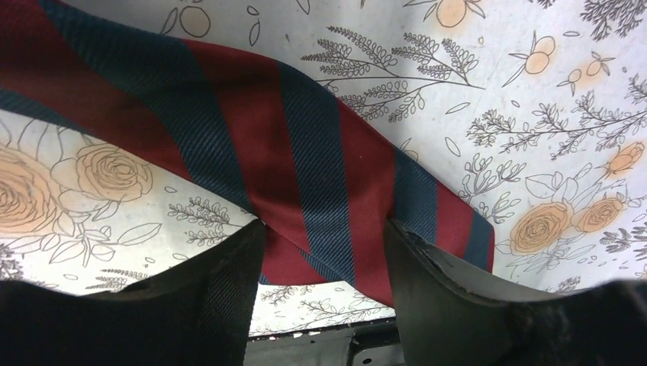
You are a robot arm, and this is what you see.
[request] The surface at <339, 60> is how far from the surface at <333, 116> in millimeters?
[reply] around 20mm
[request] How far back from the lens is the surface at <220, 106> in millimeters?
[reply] around 117mm
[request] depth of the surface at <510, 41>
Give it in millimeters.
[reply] around 130mm
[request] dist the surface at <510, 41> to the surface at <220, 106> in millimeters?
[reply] around 115mm
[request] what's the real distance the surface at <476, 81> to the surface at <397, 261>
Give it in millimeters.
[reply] around 81mm
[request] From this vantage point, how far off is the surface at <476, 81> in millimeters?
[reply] around 136mm
